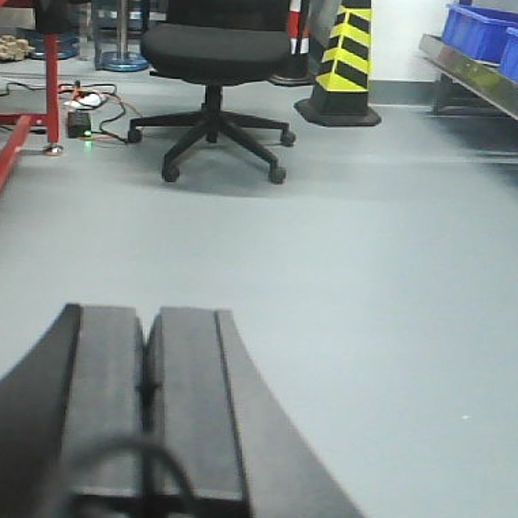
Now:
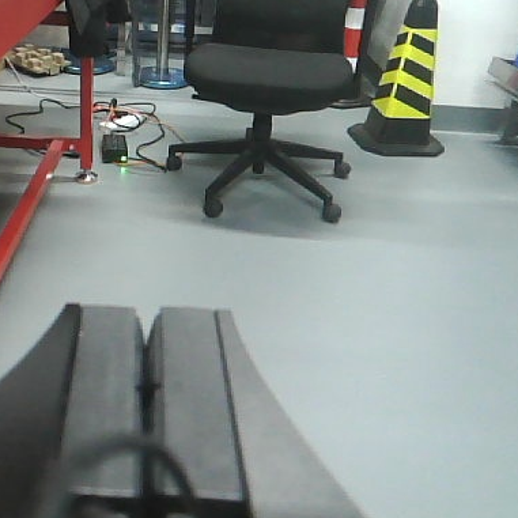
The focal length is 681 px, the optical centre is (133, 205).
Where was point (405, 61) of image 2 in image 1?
[344, 39]
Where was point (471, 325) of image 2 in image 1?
[396, 263]
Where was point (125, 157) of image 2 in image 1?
[89, 131]
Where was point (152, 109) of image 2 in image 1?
[114, 89]
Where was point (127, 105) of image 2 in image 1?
[89, 86]
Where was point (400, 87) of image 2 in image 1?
[340, 63]
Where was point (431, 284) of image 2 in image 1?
[363, 232]
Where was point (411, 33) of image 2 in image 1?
[348, 13]
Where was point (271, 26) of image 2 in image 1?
[220, 7]
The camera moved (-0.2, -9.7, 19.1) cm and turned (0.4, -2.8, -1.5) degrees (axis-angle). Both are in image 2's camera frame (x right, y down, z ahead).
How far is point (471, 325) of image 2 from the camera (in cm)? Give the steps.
In image 1: (396, 263)
Lens distortion: small
Without the rotation = (396, 263) rotated by (-0.4, 2.8, 1.5) degrees = (433, 276)
Disparity in y = 276 - 325 = -49 px
Pixels from centre = 276 - 205 = 71 px
Depth = (focal length * move down - pixels from centre * move ahead) / disparity = (681 * (-9.7) - 71 * 19.1) / (-49) = (-6605.7 - 1356.1) / (-49) = -7961.8 / (-49) = 162.5 cm
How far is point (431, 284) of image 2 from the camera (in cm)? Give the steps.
In image 1: (363, 232)
Lens distortion: small
Without the rotation = (363, 232) rotated by (-0.4, 2.8, 1.5) degrees = (400, 244)
Disparity in y = 244 - 284 = -40 px
Pixels from centre = 244 - 205 = 39 px
Depth = (focal length * move down - pixels from centre * move ahead) / disparity = (681 * (-9.7) - 39 * 19.1) / (-40) = (-6605.7 - 744.9) / (-40) = -7350.6 / (-40) = 183.8 cm
